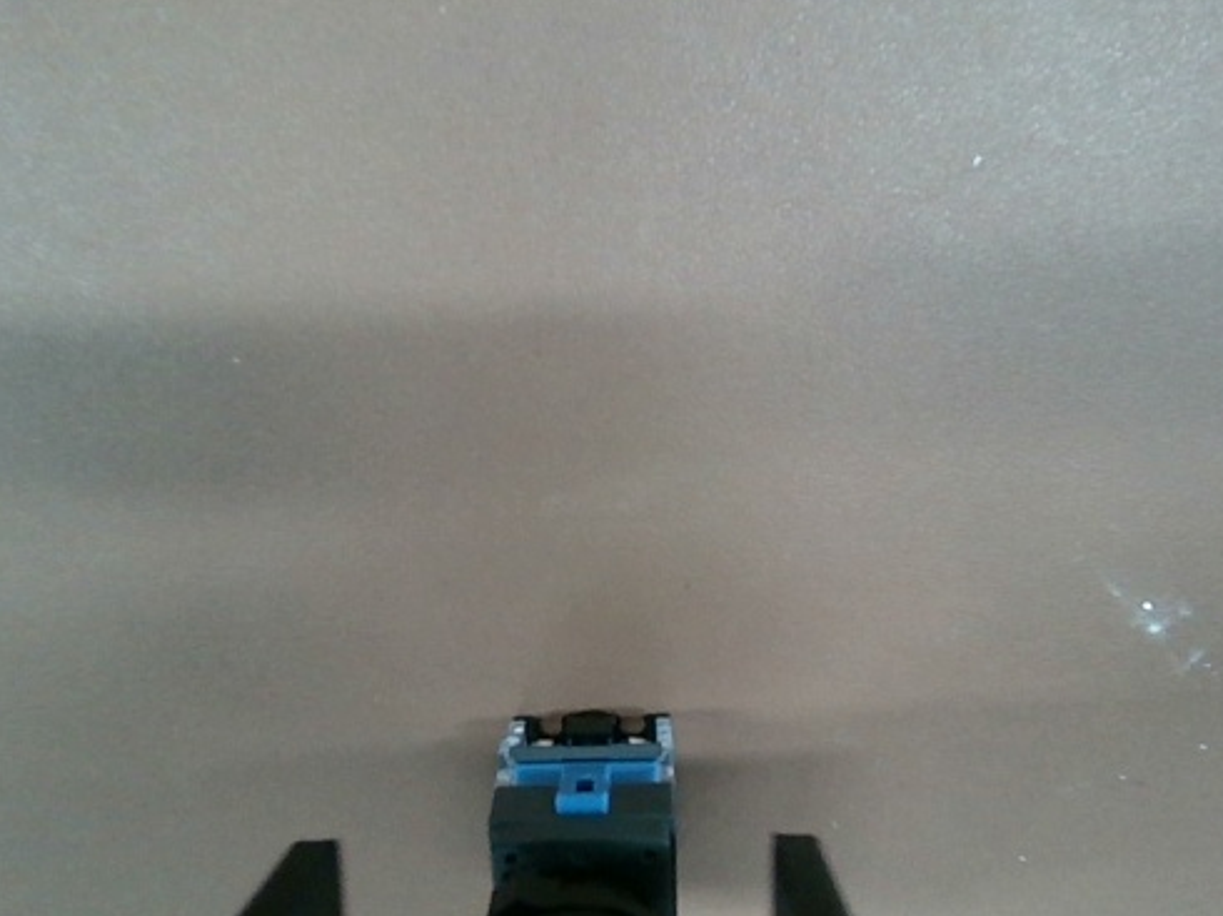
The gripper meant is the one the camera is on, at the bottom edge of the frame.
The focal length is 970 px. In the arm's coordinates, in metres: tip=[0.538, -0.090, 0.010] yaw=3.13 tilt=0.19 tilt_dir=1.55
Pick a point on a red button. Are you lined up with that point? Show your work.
Red button: pixel (580, 902)
Where the gripper would land: (565, 808)
Gap right in the picture ~ 0.005 m
Gap up in the picture ~ 0.012 m (as if seen from straight overhead; perspective puts the point's pixel below the landing spot)
Picture right, in the arm's axes = (cos(yaw), sin(yaw)) = (cos(3.13), sin(3.13)) = (-1.000, 0.012)
Picture up, in the arm's axes = (-sin(yaw), cos(yaw)) = (-0.012, -1.000)
Move = gap right * picture right + gap up * picture up = 0.005 * (-1.000, 0.012) + 0.012 * (-0.012, -1.000) = (-0.005, -0.012) m
New position = tip + move = (0.538, -0.090) + (-0.005, -0.012) = (0.533, -0.102) m
Distance to move = sqrt((-0.005)**2 + (-0.012)**2) = 0.013 m
Lined up (within 0.02 m)? 0.013 < 0.02, so yes
